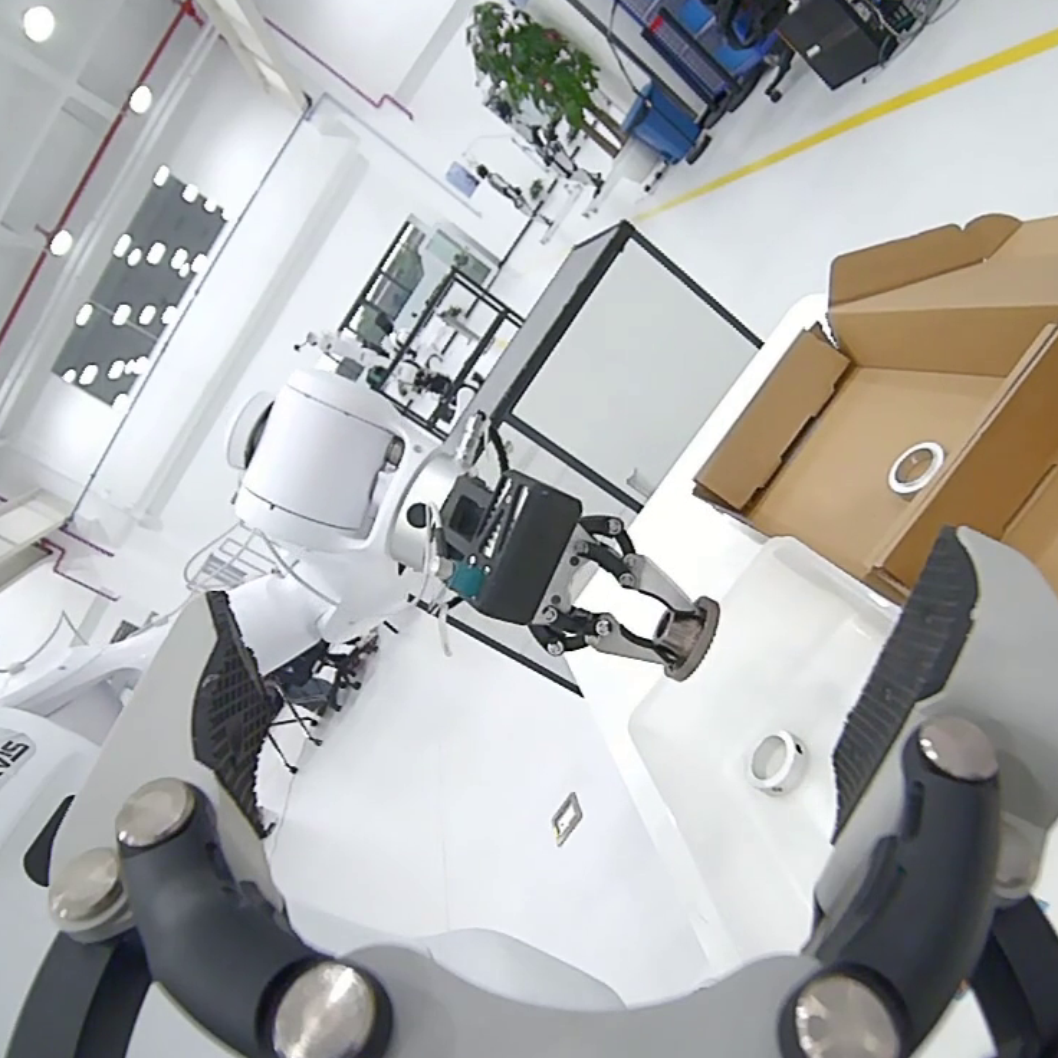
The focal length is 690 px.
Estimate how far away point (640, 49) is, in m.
4.712
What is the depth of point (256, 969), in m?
0.063
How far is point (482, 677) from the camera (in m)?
3.427
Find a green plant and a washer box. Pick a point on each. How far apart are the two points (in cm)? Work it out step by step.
Green plant: at (522, 55), depth ≈ 485.9 cm
Washer box: at (932, 318), depth ≈ 57.8 cm
Offset in the image plane ≈ 356.9 cm
Depth offset = 485.9 - 57.8 = 428.1 cm
Distance = √(offset in the image plane² + depth offset²) = √(356.9² + 428.1²) = 557.4 cm
